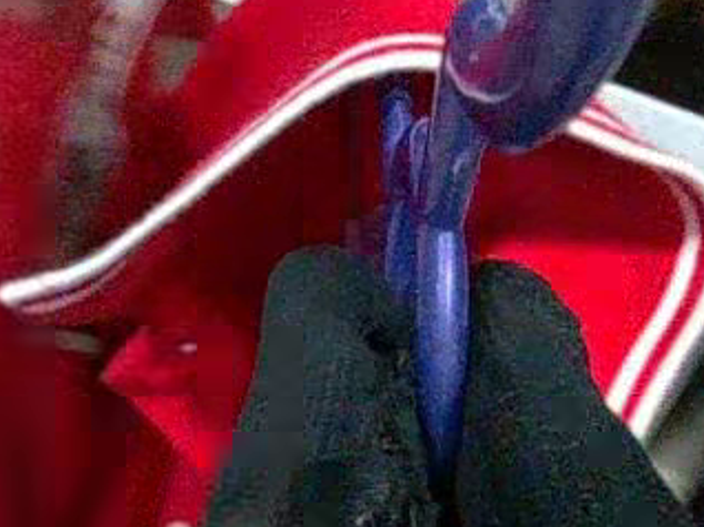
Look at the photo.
Question: please estimate depth for the spot at [554, 3]
Use a full sentence.
Answer: From the look of it, the spot at [554, 3] is 5.7 cm from the camera.

Question: Checking: how far is the spot at [339, 357] from my camera right now? Use a full sentence.
Answer: The estimated depth of the spot at [339, 357] from the camera is 7.0 cm.

Question: How far is the spot at [554, 3] from the spot at [587, 443]? Use a full sentence.
Answer: The direct distance between the spot at [554, 3] and the spot at [587, 443] works out to 3.1 cm.

Question: At what distance from the camera does the spot at [532, 1] appear? Use a full sentence.
Answer: The camera sees the spot at [532, 1] at a depth of 5.8 cm.

Question: How far does the spot at [326, 466] lie from the point of view of this shot? Use a full sentence.
Answer: Relative to the camera, the spot at [326, 466] sits at a depth of 6.2 cm.

Question: Give an estimate of the distance between the spot at [339, 357] and the spot at [523, 302]. Use a full sentence.
Answer: A straight line from the spot at [339, 357] to the spot at [523, 302] would be 1.9 cm long.

